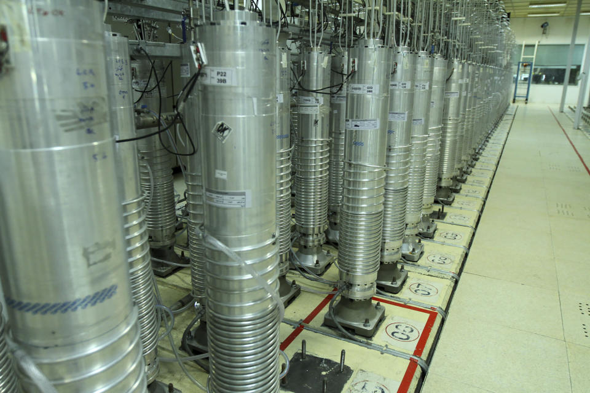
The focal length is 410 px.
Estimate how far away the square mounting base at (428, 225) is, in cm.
429.3
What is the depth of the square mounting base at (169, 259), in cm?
353.5
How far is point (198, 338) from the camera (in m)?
2.412
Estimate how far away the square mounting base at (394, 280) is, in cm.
321.5
